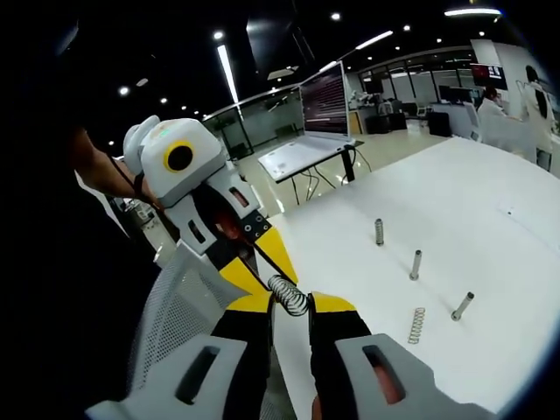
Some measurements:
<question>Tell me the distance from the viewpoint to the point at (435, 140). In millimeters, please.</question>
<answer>About 2755 mm.</answer>
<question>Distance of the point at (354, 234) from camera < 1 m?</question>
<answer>Yep.</answer>
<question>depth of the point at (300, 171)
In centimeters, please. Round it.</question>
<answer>About 48 cm.</answer>
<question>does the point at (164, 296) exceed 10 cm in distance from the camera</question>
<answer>Yep.</answer>
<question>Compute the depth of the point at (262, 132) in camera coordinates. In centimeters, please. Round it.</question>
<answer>About 561 cm.</answer>
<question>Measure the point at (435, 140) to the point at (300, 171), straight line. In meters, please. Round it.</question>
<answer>About 4.12 m.</answer>
